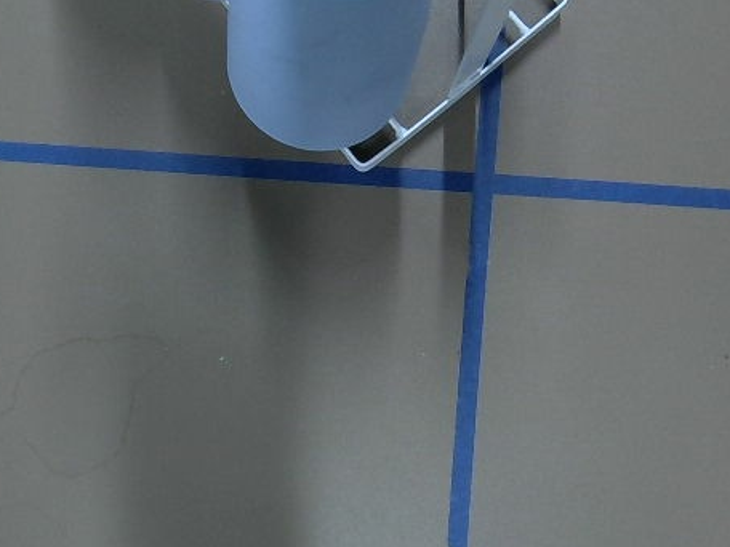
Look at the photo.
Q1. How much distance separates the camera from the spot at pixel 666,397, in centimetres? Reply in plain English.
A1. The spot at pixel 666,397 sits 37.9 cm from the camera.

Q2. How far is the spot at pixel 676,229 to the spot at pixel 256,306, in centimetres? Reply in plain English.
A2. Taking depth into account, the spot at pixel 676,229 and the spot at pixel 256,306 are 21.6 cm apart.

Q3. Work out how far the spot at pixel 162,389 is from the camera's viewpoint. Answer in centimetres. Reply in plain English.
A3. The camera sees the spot at pixel 162,389 at a depth of 36.9 cm.

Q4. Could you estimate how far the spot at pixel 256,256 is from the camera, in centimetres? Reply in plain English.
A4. Measured from the camera, the spot at pixel 256,256 is 37.1 cm away.

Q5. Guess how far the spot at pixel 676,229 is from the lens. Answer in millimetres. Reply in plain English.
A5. Looking through the camera, the spot at pixel 676,229 is about 382 mm away.

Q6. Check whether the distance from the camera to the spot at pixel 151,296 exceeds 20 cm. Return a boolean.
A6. true

